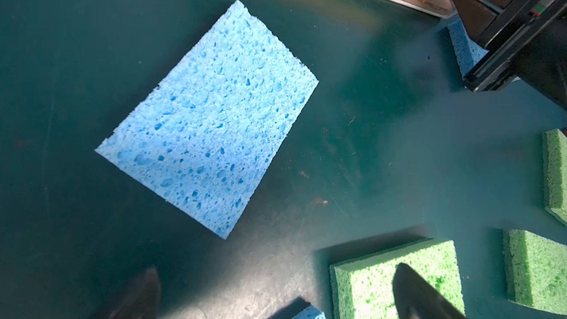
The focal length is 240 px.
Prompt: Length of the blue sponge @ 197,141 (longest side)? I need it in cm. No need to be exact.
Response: About 12 cm

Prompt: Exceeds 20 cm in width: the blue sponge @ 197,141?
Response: No

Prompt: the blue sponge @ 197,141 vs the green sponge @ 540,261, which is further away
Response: The green sponge

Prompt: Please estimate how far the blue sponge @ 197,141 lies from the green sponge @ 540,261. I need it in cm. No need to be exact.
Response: About 37 cm

